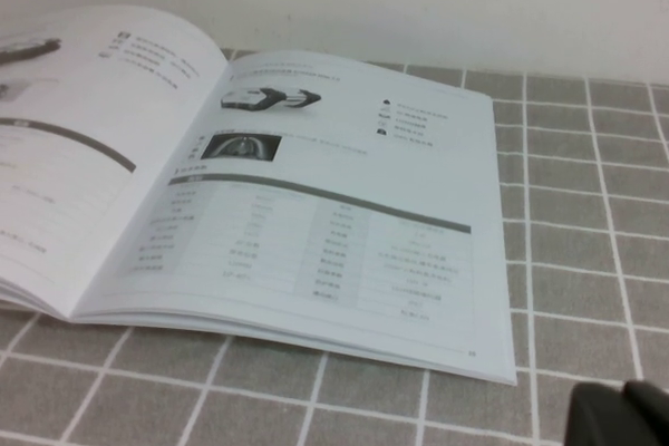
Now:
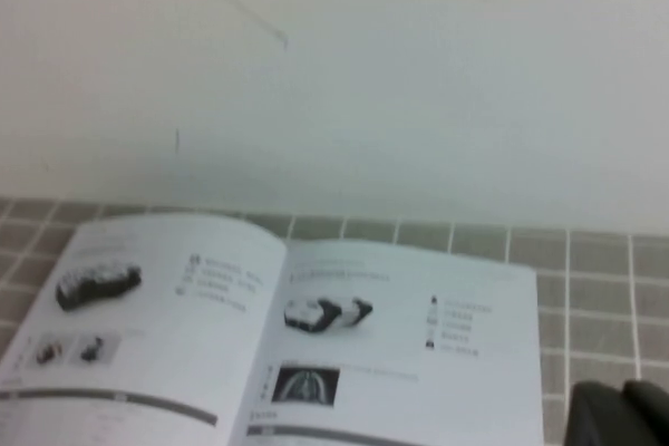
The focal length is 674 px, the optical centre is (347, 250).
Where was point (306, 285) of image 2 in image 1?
[247, 80]
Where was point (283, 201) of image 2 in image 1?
[227, 15]
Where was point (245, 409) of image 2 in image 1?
[170, 167]
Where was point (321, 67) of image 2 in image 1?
out of view
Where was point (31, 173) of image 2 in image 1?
out of view
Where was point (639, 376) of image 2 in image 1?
[601, 173]
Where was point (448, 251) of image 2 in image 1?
[403, 72]
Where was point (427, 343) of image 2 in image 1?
[379, 131]
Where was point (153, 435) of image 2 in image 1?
[56, 162]
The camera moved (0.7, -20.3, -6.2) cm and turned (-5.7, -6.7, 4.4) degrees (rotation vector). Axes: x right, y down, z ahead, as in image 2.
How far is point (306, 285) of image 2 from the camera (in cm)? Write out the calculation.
Match in image 1: (247, 80)
Lens distortion: small
Corrected for the turn = (247, 80) rotated by (5.7, 6.7, -4.4) degrees = (309, 14)
Disparity in y = 14 − 285 = -271 px
Pixels from centre = 14 − 250 = -236 px
Depth = (focal length × move down − pixels from centre × move ahead) / disparity = (674 × (-20.3) − (-236) × (-6.2)) / (-271) = (-13682.2 − 1463.2) / (-271) = -15145.4 / (-271) = 55.9 cm
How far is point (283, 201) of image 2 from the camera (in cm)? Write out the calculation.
Match in image 1: (227, 15)
Lens distortion: small
Corrected for the turn = (227, 15) rotated by (5.7, 6.7, -4.4) degrees = (283, -51)
Disparity in y = -51 − 201 = -252 px
Pixels from centre = -51 − 250 = -301 px
Depth = (focal length × move down − pixels from centre × move ahead) / disparity = (674 × (-20.3) − (-301) × (-6.2)) / (-252) = (-13682.2 − 1866.2) / (-252) = -15548.4 / (-252) = 61.7 cm
